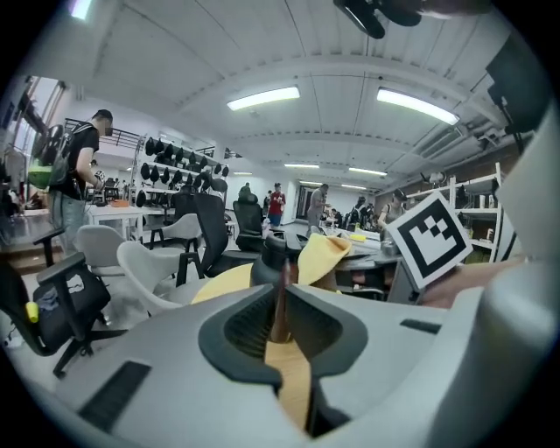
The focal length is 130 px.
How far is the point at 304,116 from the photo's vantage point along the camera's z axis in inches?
90.80

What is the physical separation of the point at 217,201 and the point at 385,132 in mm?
3479

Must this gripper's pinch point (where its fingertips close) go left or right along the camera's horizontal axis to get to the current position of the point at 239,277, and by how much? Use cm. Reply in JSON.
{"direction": "left", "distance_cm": 14.9}

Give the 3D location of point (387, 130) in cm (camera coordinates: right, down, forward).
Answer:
(228.6, -193.3, 199.3)

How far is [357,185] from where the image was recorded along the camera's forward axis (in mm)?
4756

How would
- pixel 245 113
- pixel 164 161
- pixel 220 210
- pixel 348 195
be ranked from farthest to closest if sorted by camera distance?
pixel 348 195
pixel 245 113
pixel 164 161
pixel 220 210

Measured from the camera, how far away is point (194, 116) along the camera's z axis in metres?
2.325

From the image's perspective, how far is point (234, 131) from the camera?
10.498 ft

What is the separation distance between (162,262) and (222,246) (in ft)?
1.980

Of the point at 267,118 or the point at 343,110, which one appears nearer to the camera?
the point at 343,110

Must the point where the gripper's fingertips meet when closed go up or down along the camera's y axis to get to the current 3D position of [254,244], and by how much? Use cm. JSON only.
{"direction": "down", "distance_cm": 22.9}

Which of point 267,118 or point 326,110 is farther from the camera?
point 267,118

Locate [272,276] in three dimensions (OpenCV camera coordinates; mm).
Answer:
(-10, 86, 198)

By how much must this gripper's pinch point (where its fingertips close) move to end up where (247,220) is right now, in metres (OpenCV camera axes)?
(-0.451, -0.069, 1.699)

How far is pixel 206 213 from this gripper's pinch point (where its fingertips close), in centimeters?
103.3

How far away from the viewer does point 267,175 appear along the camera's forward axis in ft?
18.038

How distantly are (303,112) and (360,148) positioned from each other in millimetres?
1970

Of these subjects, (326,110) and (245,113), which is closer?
(326,110)

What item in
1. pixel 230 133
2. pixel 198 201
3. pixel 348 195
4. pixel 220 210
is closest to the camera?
pixel 198 201

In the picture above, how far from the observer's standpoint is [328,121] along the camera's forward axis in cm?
229.7

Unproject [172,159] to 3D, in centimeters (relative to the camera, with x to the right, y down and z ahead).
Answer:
(-194.2, -114.4, 190.5)

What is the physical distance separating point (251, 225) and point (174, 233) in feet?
3.234

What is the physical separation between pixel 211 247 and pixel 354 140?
3.542 m

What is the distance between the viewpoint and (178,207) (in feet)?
6.067

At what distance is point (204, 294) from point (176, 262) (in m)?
0.542

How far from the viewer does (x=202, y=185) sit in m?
2.596

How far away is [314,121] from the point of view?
2.394m
